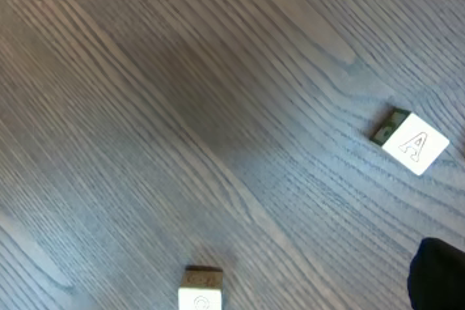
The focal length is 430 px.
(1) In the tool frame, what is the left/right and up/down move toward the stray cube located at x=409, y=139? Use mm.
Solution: 146 millimetres right and 63 millimetres down.
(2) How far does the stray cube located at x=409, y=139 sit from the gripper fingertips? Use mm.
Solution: 229 millimetres.
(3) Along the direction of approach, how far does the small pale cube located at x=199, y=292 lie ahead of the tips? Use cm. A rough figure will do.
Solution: 14 centimetres.
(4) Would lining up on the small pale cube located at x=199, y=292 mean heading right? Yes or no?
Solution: Yes.
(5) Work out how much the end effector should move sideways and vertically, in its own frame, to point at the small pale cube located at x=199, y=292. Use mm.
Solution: 13 millimetres right and 176 millimetres down.
